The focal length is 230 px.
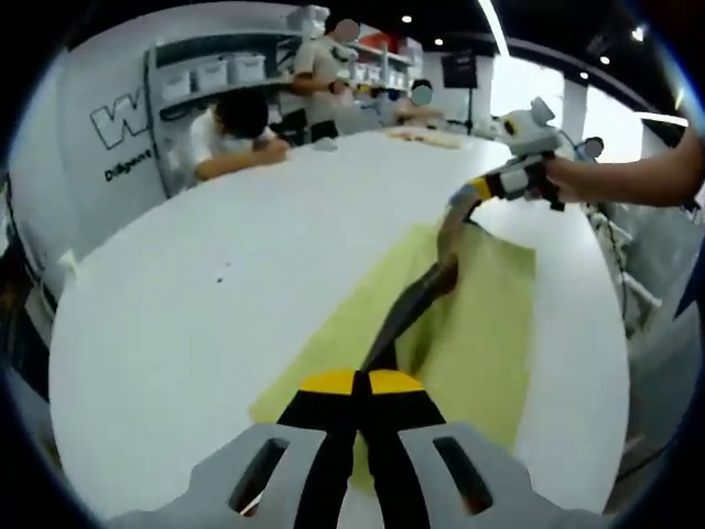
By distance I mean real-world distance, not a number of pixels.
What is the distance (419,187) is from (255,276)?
1.408 feet

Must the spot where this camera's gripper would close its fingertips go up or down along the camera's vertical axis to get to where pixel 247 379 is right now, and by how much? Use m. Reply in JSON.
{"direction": "down", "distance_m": 0.055}

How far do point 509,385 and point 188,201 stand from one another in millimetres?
823

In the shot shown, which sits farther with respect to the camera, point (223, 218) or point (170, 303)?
point (223, 218)

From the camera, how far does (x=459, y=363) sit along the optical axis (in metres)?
0.190

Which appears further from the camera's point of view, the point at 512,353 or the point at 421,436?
the point at 512,353

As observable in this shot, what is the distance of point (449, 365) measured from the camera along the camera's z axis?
0.622 feet

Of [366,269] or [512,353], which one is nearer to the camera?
[512,353]

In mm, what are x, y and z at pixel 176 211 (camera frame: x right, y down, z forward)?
(-516, -159, 505)

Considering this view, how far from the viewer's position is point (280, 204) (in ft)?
1.545

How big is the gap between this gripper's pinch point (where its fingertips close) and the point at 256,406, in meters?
0.118

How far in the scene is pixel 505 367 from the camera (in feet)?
0.593

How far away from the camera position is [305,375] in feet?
0.627

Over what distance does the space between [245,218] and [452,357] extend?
434 millimetres

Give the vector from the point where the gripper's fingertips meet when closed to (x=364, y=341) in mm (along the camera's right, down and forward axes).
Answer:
(8, 21, 96)

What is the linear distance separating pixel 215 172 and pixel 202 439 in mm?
860

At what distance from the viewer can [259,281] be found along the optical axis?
0.942 ft

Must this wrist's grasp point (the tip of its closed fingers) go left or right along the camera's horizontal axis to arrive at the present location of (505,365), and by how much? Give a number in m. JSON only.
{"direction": "right", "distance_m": 0.146}

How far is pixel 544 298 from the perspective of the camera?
0.824 feet

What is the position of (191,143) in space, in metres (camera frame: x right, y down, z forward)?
(-0.705, -0.518, 0.696)

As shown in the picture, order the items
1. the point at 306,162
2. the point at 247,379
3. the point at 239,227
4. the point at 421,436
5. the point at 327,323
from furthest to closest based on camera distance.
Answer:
the point at 306,162, the point at 239,227, the point at 327,323, the point at 247,379, the point at 421,436

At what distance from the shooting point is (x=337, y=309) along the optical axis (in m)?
0.252

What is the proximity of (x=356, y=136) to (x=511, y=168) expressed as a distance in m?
1.198

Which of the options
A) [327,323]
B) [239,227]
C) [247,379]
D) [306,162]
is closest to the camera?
[247,379]

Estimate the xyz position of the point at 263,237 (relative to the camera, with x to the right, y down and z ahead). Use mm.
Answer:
(-159, -50, 370)

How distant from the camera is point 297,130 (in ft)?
6.372

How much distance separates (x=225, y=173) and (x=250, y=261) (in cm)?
62.4
